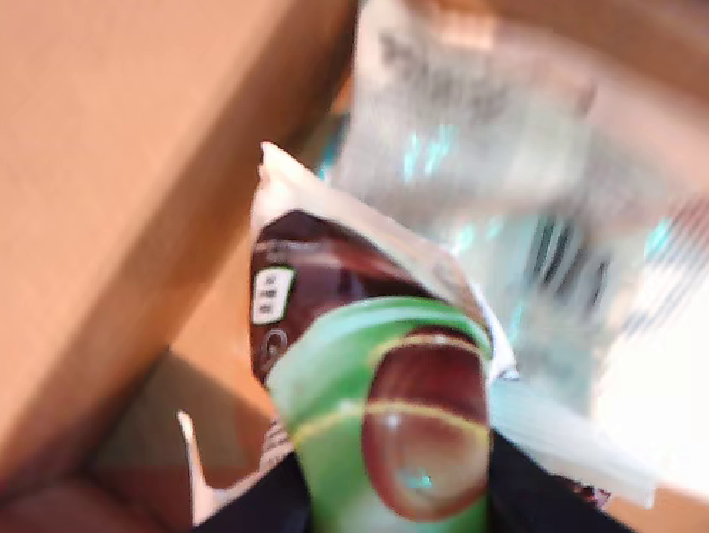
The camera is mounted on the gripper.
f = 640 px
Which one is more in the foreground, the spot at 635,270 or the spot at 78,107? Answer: the spot at 78,107
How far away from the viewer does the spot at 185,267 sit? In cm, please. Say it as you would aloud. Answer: twenty centimetres
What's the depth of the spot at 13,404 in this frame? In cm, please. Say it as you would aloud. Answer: sixteen centimetres
